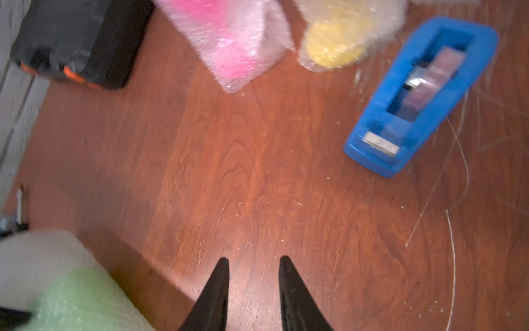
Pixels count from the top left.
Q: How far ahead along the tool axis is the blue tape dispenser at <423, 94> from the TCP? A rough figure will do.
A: 3 inches
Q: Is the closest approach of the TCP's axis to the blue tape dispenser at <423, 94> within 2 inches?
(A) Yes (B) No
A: B
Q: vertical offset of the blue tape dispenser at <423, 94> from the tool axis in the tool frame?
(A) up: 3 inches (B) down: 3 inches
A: A
